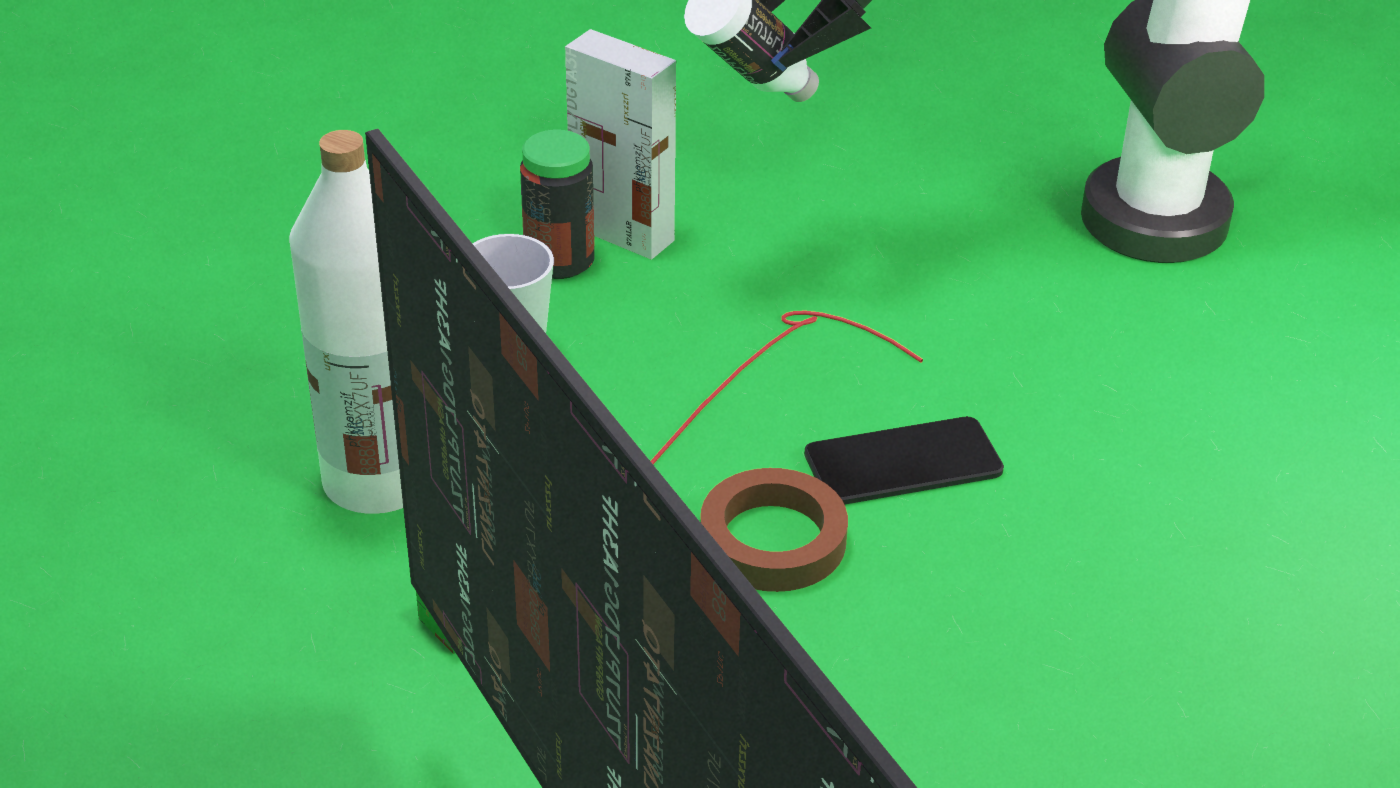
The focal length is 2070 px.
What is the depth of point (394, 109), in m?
2.053
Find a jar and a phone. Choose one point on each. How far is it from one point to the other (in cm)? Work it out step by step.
Jar: at (559, 198), depth ~ 177.8 cm
Phone: at (905, 459), depth ~ 164.7 cm
Gap in the image plane ~ 35.9 cm
Depth gap = 177.8 - 164.7 = 13.1 cm
Straight-line distance = sqrt(gap in the image plane**2 + depth gap**2) = sqrt(35.9**2 + 13.1**2) = 38.2 cm
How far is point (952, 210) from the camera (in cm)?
193.2
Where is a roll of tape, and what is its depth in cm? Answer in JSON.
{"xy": [785, 495], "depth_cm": 160.5}
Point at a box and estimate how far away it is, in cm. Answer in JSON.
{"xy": [626, 137], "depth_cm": 179.8}
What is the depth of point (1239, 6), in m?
1.745
